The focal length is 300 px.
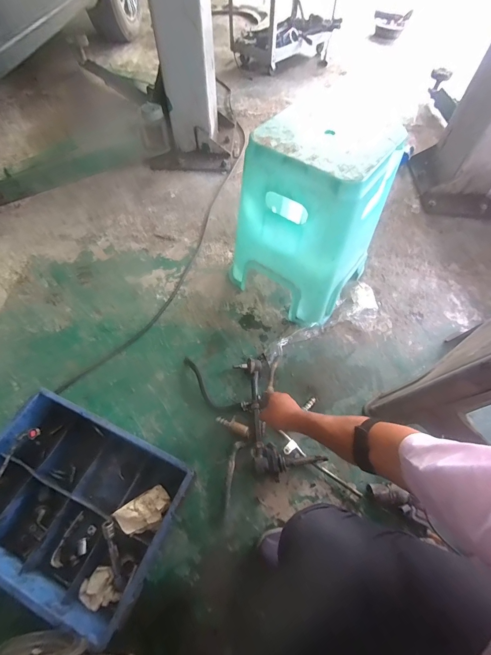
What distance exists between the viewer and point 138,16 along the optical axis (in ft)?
6.423

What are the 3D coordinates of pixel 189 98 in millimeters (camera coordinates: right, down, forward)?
(-219, -894, 1178)

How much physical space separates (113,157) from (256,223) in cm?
87.0

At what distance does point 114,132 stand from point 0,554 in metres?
1.362

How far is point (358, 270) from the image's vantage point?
105.1cm

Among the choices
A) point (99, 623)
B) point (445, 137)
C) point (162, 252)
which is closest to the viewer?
point (99, 623)

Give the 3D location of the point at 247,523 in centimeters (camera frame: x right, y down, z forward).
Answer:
(0.5, 44.2, 68.3)

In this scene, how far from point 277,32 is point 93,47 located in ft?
3.548

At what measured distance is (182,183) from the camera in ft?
4.236

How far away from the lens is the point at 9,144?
1.386 m

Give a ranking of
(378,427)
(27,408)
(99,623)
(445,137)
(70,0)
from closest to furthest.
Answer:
(378,427), (99,623), (27,408), (445,137), (70,0)

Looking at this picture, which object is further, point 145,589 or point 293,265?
point 293,265

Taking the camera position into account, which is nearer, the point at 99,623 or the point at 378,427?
the point at 378,427

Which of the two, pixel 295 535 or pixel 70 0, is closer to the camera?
pixel 295 535

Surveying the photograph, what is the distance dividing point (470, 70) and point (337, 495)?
6.523 feet

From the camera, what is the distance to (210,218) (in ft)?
3.919

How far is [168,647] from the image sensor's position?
576 mm

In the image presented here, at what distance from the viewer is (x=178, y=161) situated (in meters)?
1.310

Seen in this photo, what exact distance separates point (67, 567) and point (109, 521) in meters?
0.117

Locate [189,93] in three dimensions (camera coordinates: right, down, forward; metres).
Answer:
(-0.215, -0.901, 1.165)

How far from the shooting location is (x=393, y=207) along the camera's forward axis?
48.67 inches

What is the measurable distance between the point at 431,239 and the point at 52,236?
1.413m

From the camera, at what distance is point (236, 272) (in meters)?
1.005
